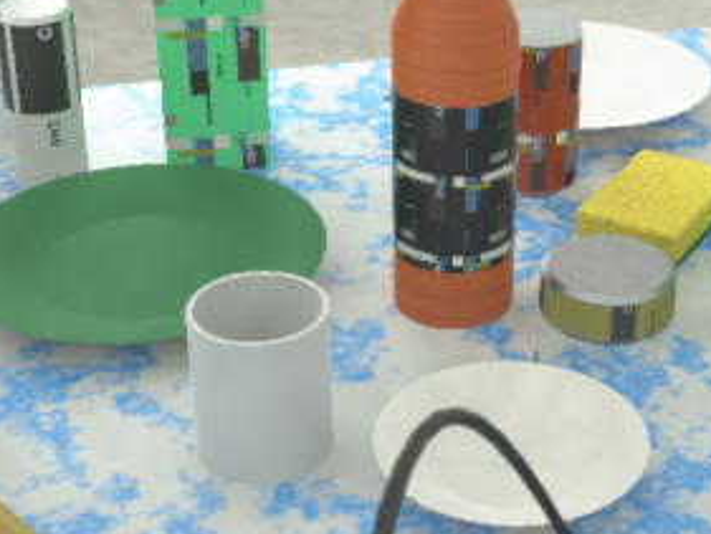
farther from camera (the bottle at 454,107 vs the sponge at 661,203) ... the sponge
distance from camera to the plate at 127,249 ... 108.2cm
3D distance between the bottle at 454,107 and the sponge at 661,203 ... 21.9cm
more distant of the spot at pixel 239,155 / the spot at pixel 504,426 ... the spot at pixel 239,155
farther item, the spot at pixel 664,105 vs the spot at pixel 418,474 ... the spot at pixel 664,105
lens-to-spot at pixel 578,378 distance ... 90.8cm
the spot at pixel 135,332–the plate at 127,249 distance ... 12.2cm
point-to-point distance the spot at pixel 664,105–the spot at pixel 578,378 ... 41.6cm
